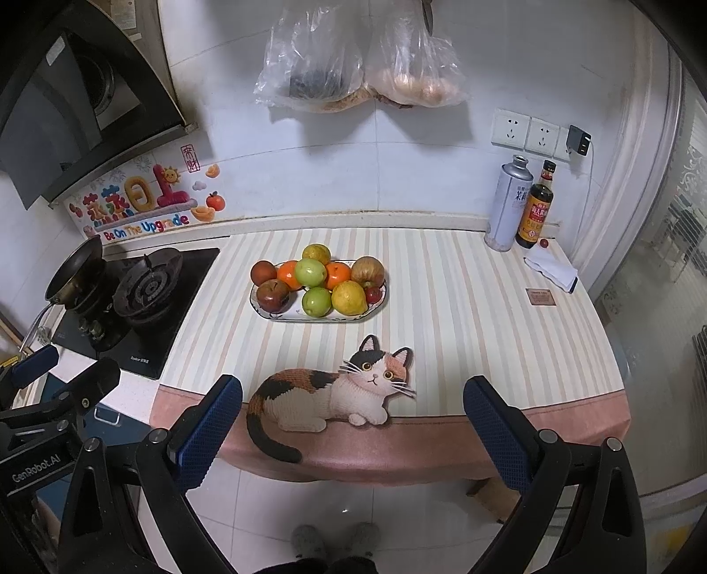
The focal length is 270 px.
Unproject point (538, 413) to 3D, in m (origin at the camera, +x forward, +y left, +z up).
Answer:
(0.363, -0.328, -0.198)

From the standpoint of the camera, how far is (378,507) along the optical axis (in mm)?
875

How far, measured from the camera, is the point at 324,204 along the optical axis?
0.676 meters

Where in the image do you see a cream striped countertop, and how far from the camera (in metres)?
(463, 318), 0.507 metres

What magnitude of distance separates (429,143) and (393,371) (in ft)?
1.604

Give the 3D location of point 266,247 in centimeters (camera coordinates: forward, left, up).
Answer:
(69.3, 22.5, 14.2)

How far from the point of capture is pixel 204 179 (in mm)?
611

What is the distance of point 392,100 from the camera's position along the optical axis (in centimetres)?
40.7

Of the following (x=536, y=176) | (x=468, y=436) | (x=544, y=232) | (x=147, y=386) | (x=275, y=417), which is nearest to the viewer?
(x=468, y=436)

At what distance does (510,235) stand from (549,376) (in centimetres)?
35.6

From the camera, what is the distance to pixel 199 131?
497 millimetres

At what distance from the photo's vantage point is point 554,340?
0.449m

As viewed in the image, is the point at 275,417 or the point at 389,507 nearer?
the point at 275,417

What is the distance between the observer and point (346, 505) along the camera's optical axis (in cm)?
88.8

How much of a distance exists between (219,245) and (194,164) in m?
0.251

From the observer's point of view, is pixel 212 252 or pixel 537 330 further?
pixel 212 252

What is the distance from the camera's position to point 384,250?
64.7cm

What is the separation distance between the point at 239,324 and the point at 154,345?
229 millimetres
